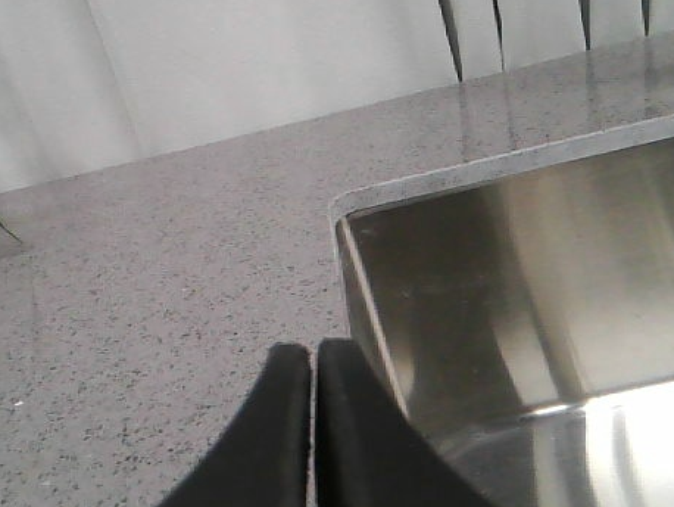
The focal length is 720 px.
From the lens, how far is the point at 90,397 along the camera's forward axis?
332 millimetres

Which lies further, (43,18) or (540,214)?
(43,18)

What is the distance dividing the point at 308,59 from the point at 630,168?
0.274m

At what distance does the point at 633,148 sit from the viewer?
1.486ft

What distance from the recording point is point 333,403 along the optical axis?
9.7 centimetres

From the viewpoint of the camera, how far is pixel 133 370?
343 millimetres

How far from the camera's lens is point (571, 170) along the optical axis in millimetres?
452

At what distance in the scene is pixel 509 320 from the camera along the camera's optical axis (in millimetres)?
501

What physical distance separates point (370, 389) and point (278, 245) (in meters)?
0.330

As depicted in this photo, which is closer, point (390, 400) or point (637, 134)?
point (390, 400)

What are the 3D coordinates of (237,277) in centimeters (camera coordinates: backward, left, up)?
(-40.1, 5.6, -1.4)

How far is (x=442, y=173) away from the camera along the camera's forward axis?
1.516 feet

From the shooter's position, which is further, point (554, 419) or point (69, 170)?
point (69, 170)

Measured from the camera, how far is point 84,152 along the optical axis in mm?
623

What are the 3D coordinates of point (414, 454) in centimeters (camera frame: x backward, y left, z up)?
(-8.5, -0.9, -2.3)

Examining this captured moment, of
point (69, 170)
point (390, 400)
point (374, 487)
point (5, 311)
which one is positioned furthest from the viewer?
point (69, 170)

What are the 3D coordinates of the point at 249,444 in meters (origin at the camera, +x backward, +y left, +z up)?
(-0.086, 0.010, -0.022)

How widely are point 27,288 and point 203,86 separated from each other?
238mm

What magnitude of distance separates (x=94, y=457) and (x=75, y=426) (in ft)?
0.087

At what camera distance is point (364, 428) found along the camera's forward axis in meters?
0.090

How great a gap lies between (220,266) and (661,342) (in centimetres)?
31.6

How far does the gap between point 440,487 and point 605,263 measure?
1.475 feet

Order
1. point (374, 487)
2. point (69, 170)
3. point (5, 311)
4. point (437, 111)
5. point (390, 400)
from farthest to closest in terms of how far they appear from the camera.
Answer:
point (69, 170) > point (437, 111) > point (5, 311) > point (390, 400) > point (374, 487)
